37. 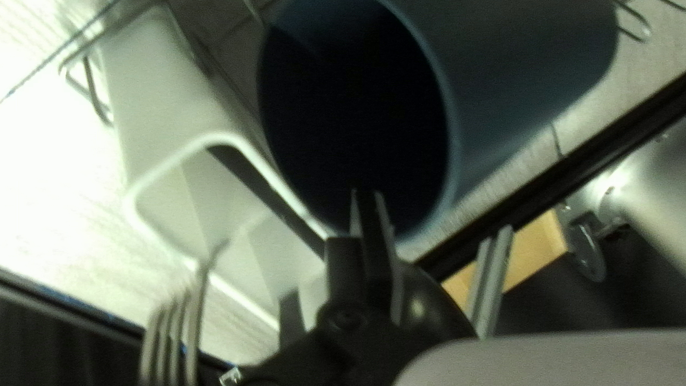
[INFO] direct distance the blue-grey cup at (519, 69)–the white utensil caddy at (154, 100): 11.8 centimeters
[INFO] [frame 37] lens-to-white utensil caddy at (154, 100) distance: 18.5 centimeters
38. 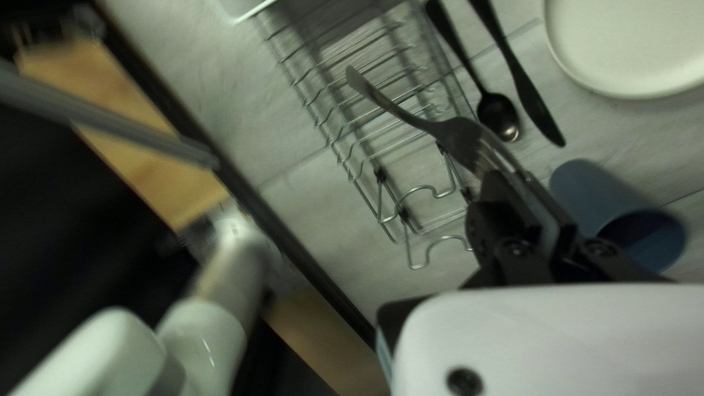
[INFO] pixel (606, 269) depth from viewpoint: 10.8 centimeters
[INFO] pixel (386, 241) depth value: 59.3 centimeters
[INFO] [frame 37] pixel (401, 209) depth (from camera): 20.7 centimeters
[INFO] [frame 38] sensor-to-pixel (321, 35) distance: 46.0 centimeters
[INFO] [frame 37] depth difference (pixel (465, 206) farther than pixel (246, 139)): 26.5 centimeters
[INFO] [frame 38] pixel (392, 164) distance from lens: 53.3 centimeters
